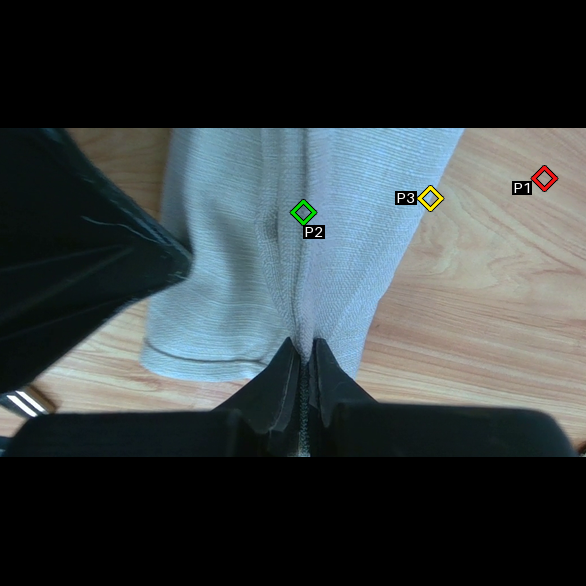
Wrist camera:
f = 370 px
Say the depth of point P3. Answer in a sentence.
From the viewpoint of this photo, point P3 is 15.0 cm away.
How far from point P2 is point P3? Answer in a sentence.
A straight line from point P3 to point P2 would be 5.9 cm long.
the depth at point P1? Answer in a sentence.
Looking through the camera, point P1 is about 15.2 cm away.
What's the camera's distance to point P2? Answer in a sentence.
The photo places point P2 at a depth of 12.8 cm.
